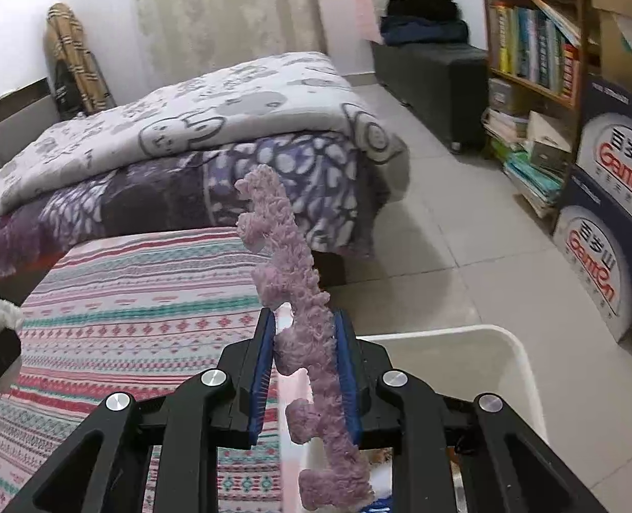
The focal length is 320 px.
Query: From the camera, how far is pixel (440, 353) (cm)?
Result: 32.6 cm
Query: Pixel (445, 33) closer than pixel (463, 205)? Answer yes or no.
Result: no
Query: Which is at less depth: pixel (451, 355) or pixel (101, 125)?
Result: pixel (451, 355)
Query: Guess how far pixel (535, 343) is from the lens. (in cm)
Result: 52.7 cm
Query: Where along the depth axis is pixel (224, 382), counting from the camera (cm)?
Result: 7.4 cm
